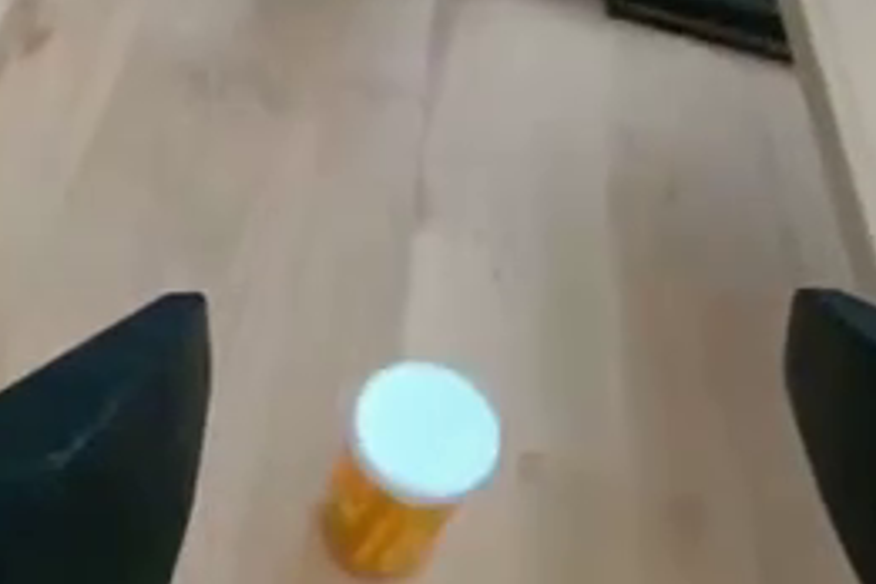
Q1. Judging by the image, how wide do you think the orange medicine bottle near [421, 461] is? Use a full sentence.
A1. A grasp on the orange medicine bottle near [421, 461] requires a jaw opening of about 0.038 m.

